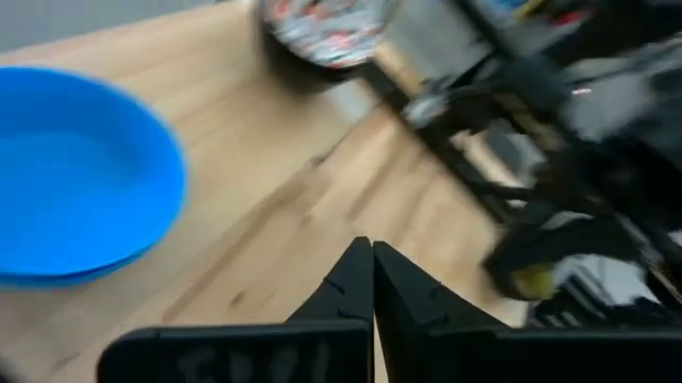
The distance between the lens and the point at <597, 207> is 8 inches.
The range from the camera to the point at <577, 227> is 8 inches.
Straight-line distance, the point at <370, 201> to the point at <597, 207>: 15 inches.
